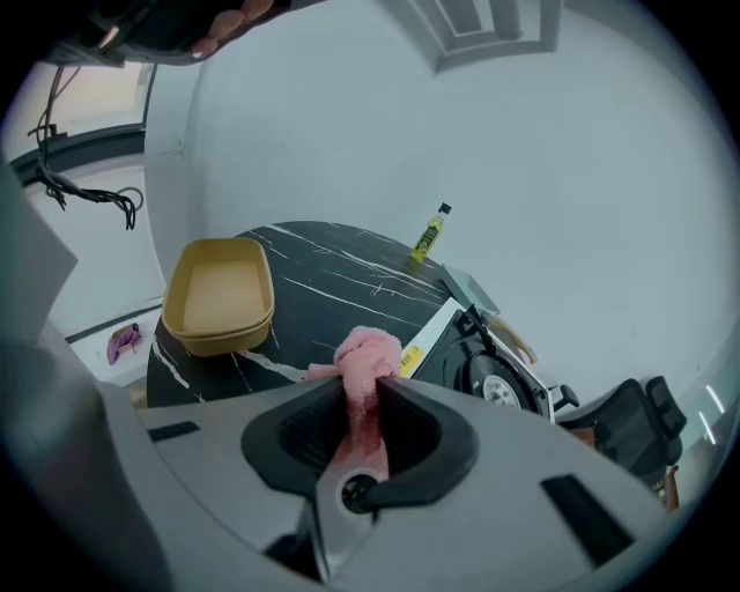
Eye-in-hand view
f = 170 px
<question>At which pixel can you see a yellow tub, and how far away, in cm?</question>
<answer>217,289, 19.8 cm</answer>
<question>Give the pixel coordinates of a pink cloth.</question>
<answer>368,353</answer>
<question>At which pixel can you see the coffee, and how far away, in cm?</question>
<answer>not in frame</answer>
